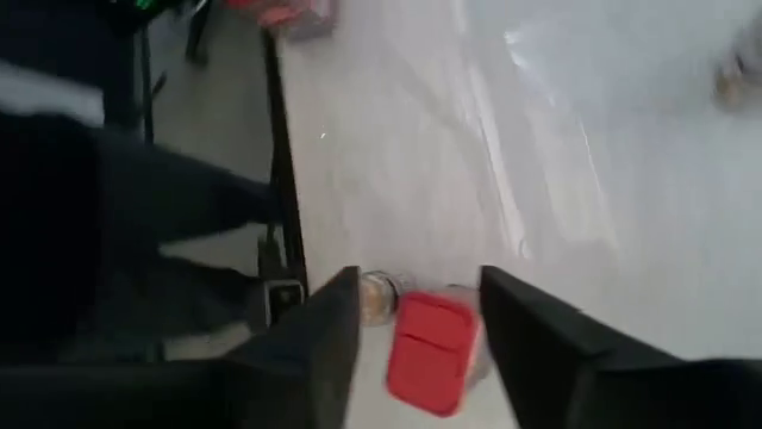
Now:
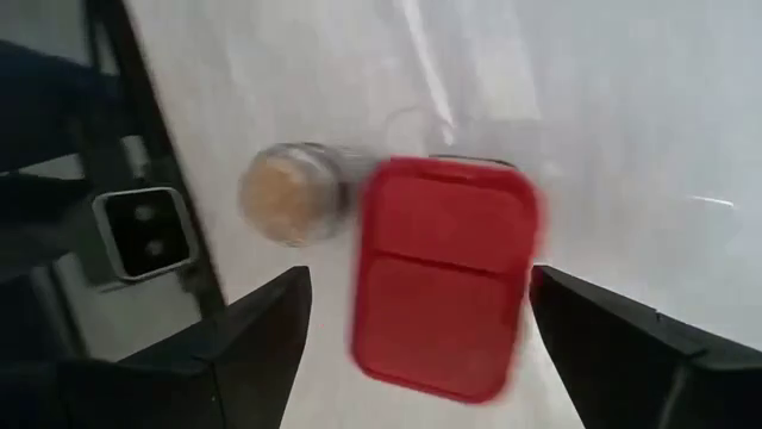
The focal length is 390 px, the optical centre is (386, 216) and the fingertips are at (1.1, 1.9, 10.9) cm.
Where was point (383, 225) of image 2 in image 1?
[410, 321]
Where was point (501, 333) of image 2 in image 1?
[455, 380]
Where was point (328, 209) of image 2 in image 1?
[386, 308]
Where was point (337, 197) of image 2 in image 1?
[392, 302]
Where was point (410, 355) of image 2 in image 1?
[415, 387]
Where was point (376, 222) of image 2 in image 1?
[407, 319]
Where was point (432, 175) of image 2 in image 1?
[428, 303]
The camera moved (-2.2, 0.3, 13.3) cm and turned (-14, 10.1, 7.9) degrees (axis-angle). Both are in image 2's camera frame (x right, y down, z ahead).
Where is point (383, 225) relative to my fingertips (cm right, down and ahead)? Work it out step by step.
Same point in image 1: (410, 321)
Lens distortion: small
Without the rotation = (410, 321) rotated by (14, -10.1, -7.9) degrees = (349, 224)
Disparity in x = 349 - 383 = -34 px
Pixels from centre = 349 - 386 = -37 px
Depth = (focal length * move right - pixels from centre * move ahead) / disparity = (390 * (-2.2) - (-37) * 13.3) / (-34) = (-858 - (-492.1)) / (-34) = -365.9 / (-34) = 10.8 cm
Right of the camera = (x - centre x) * depth / focal length = (383 - 386) * 10.8 / 390 = -0.1 cm
Down from the camera = (y - centre y) * depth / focal length = (225 - 216) * 10.8 / 390 = 0.2 cm
From the fingertips = (right, down, depth) - fingertips = (-0.1, 0.2, 10.8) - (1.1, 1.9, 10.9) = (-1.2, -1.7, -0.1) cm
Would closing now pinch that exact spot? maybe
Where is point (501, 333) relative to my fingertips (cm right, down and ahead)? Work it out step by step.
Same point in image 1: (455, 380)
Lens distortion: small
Without the rotation = (455, 380) rotated by (14, -10.1, -7.9) degrees = (397, 269)
Disparity in x = 397 - 501 = -104 px
Pixels from centre = 397 - 386 = 11 px
Depth = (focal length * move right - pixels from centre * move ahead) / disparity = (390 * (-2.2) - 11 * 13.3) / (-104) = (-858 - 146.3) / (-104) = -1004.3 / (-104) = 9.7 cm
Right of the camera = (x - centre x) * depth / focal length = (501 - 386) * 9.7 / 390 = 2.9 cm
Down from the camera = (y - centre y) * depth / focal length = (333 - 216) * 9.7 / 390 = 2.9 cm
From the fingertips = (right, down, depth) - fingertips = (2.9, 2.9, 9.7) - (1.1, 1.9, 10.9) = (1.8, 1.0, -1.2) cm
Would closing now pinch that exact spot? yes
